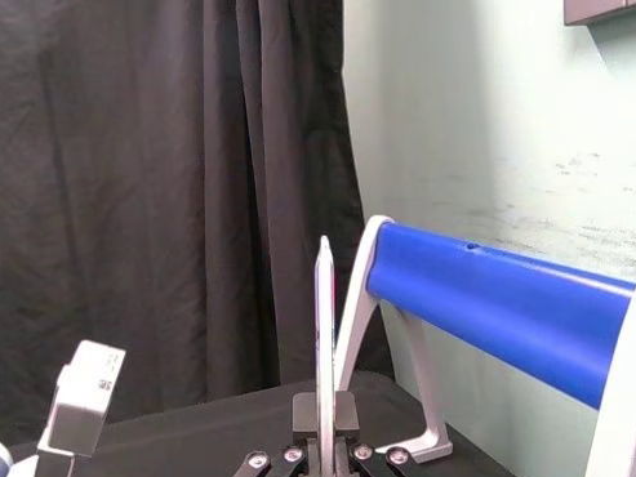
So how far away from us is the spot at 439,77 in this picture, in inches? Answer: 39.1 in.
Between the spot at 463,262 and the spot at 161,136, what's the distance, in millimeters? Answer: 850 mm.
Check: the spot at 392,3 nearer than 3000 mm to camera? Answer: Yes.
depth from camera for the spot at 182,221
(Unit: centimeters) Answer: 105.8 cm.
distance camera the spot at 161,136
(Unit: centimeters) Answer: 106.6 cm.
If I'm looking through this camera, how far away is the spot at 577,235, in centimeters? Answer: 74.4 cm.
